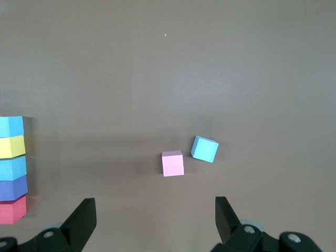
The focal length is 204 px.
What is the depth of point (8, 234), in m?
0.668
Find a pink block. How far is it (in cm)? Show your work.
Position in the image: (172, 163)
Endpoints: (171, 151), (173, 176)
Size in pixels = sqrt((173 - 171)^2 + (176 - 151)^2) = 25 px
Physical size ≈ 7.2 cm
Depth = focal length * physical size / size in pixels = 204 * 7.2 / 25 = 58.8 cm
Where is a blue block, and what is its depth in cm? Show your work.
Position in the image: (204, 148)
Endpoints: (192, 146), (215, 152)
Size in pixels = sqrt((215 - 192)^2 + (152 - 146)^2) = 24 px
Physical size ≈ 7.0 cm
Depth = focal length * physical size / size in pixels = 204 * 7.0 / 24 = 59.5 cm
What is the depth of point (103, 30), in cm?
61.0
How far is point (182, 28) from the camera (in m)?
0.611
